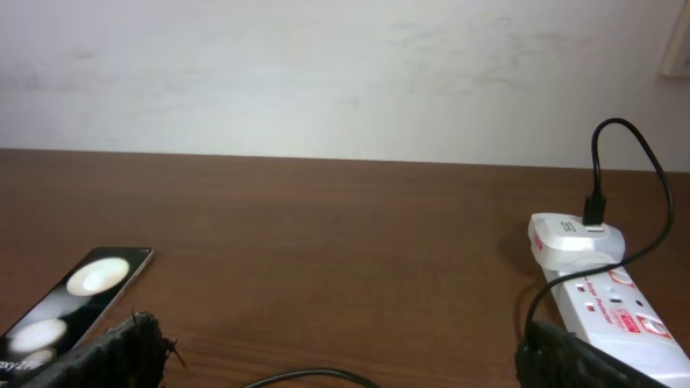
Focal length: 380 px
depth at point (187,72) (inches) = 24.5
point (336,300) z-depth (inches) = 13.9
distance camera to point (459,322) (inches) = 12.7
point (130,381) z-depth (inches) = 3.2
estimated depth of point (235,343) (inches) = 12.3
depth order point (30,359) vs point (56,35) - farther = point (56,35)
